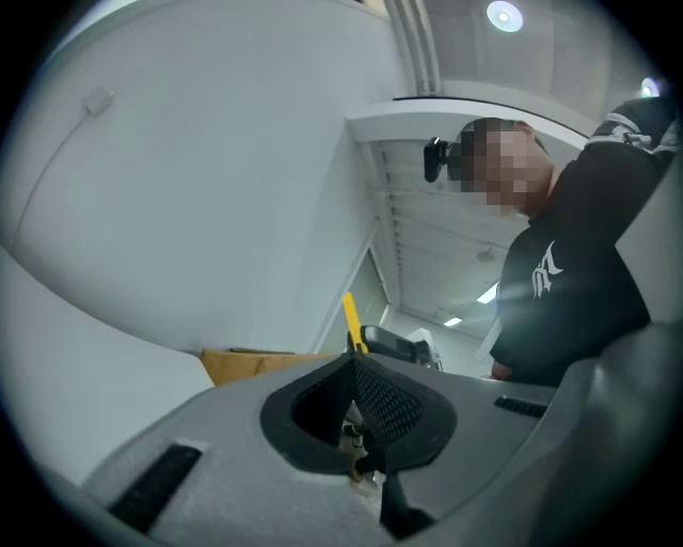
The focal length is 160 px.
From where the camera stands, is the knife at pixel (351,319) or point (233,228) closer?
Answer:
The knife at pixel (351,319)
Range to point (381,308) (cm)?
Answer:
Approx. 460.0cm
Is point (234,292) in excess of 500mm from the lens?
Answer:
Yes
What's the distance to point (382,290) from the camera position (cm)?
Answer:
Approx. 402.2cm
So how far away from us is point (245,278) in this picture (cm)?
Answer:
Approx. 74.3cm
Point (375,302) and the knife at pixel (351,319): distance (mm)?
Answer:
Approx. 3868mm
